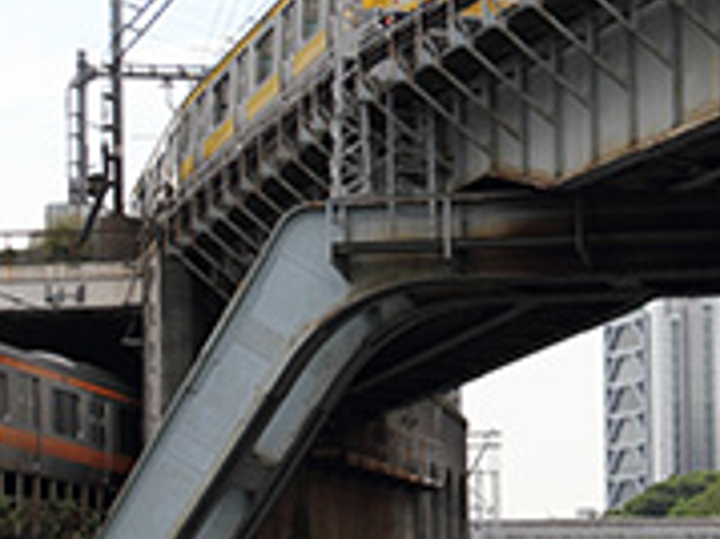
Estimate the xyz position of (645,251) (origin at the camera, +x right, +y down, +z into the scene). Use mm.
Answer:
(3483, -231, 28007)

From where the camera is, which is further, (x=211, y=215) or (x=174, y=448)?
(x=211, y=215)

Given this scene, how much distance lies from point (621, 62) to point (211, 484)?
7161mm

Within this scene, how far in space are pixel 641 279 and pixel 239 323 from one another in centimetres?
497

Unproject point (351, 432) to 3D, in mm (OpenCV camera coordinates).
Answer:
(-159, 3213, 45597)

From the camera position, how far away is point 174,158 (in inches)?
1802

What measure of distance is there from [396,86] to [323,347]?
3.52 m

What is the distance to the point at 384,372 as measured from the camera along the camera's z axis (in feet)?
136

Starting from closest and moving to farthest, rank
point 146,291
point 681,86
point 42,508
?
point 681,86
point 42,508
point 146,291

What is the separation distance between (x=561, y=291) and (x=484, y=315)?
7459 mm

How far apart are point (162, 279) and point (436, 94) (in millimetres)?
13337

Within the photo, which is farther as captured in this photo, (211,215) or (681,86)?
(211,215)

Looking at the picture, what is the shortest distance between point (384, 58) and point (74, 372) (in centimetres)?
1164

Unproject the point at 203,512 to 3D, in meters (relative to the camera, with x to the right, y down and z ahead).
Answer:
(-1.90, 2.97, 28.39)

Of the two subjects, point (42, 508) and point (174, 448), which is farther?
point (42, 508)

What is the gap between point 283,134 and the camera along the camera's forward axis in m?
34.8

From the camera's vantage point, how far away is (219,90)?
140 ft

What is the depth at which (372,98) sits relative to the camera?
29962 millimetres

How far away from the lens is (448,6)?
28921 mm

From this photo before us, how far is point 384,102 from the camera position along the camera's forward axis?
30129mm

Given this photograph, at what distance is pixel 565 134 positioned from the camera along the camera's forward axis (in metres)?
27.3

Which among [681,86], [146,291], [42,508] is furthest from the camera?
[146,291]

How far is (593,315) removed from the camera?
36.5 metres
